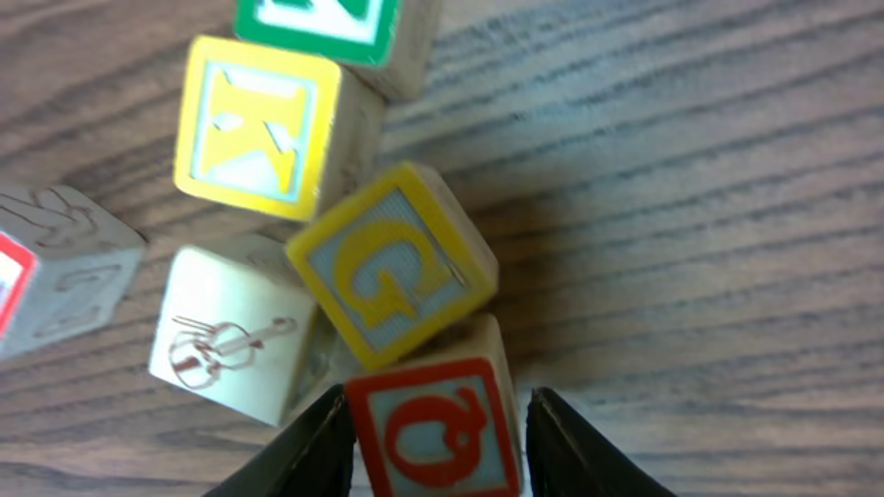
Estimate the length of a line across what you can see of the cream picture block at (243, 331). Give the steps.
Real size ≈ 3.7 cm
Opposite edges: (215, 400), (280, 245)
Size in the image = √((280 − 215)² + (400 − 245)²) = 168 px
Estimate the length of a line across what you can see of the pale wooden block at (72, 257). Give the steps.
Real size ≈ 3.9 cm
Opposite edges: (72, 189), (72, 336)
Size in the image = 336 − 189 = 147 px
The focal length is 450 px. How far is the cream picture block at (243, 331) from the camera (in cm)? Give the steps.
Depth = focal length × real size / size in the image = 450 × 3.7 / 168 = 9.9 cm
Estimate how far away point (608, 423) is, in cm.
11.2
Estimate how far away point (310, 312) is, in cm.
8.9
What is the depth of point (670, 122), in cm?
10.3
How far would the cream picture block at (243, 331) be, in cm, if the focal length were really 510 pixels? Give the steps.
Depth = focal length × real size / size in the image = 510 × 3.7 / 168 = 11.2 cm
